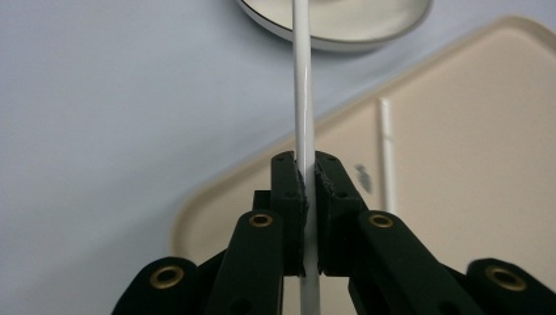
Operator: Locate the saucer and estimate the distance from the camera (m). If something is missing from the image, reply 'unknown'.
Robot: (341, 29), 0.249m
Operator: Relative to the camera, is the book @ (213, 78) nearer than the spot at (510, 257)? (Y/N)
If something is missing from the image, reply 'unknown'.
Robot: unknown
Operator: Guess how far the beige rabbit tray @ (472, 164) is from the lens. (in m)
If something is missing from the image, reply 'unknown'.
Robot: Its depth is about 0.208m.
